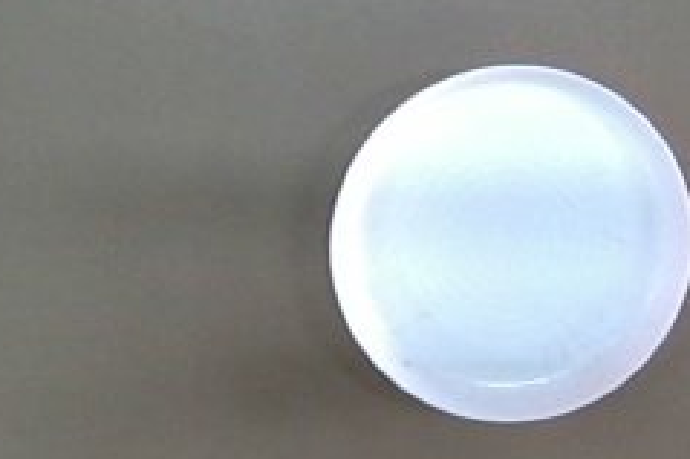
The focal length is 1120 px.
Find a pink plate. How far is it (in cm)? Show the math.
Position in the image: (512, 246)
Opposite edges: (512, 67), (512, 422)
Size in pixels = 422 - 67 = 355 px
Physical size ~ 18.5 cm
Depth = focal length * physical size / size in pixels = 1120 * 18.5 / 355 = 58.4 cm
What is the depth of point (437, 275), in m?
0.583
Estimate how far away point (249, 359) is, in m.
0.594
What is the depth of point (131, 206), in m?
0.573
